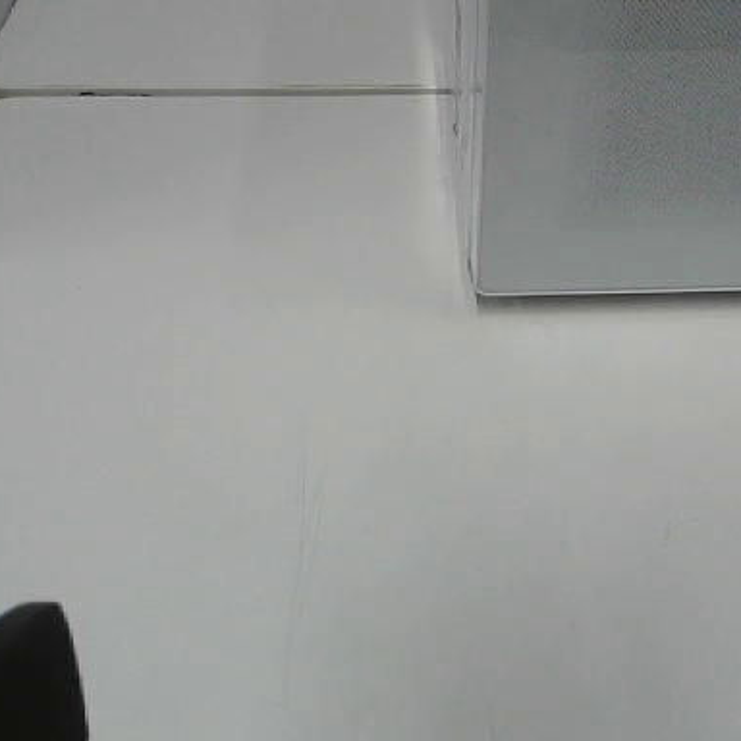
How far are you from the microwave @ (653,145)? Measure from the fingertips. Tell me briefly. The straight-line distance between the gripper tips and the microwave @ (653,145) is 40.4 cm.
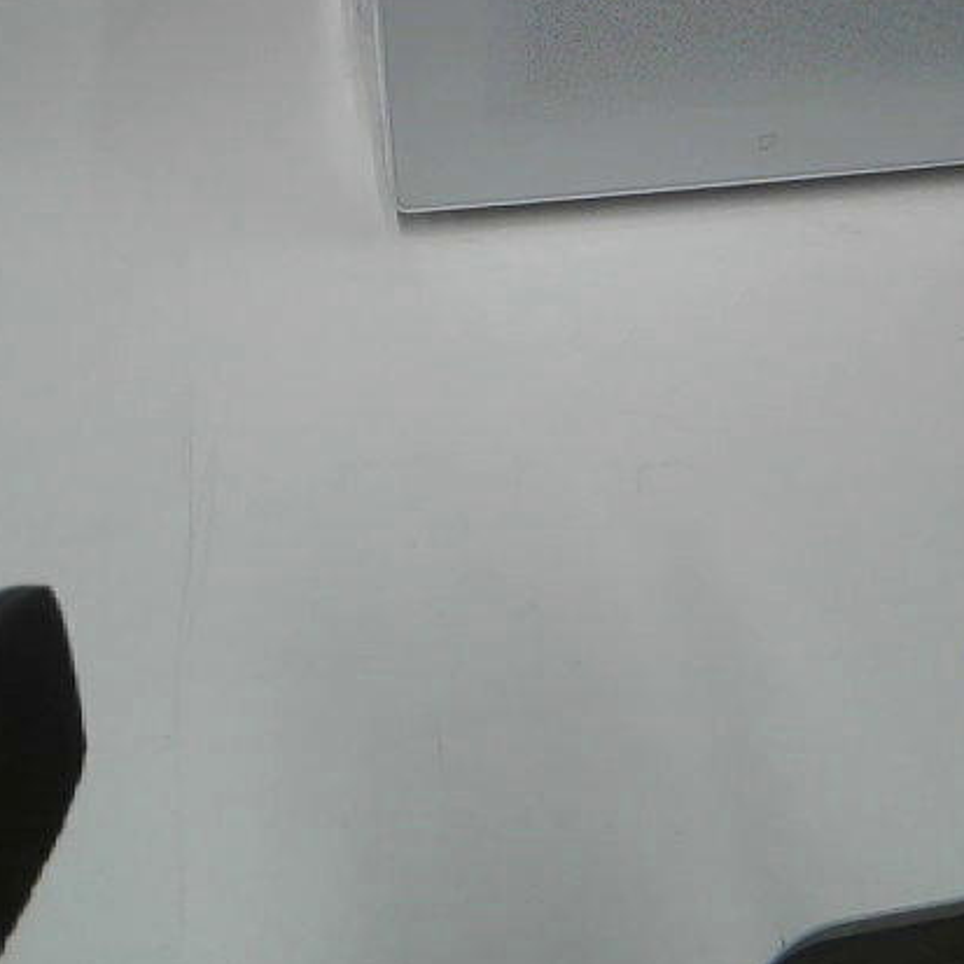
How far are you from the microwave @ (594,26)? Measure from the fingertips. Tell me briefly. The straight-line distance between the gripper tips and the microwave @ (594,26) is 40.4 cm.
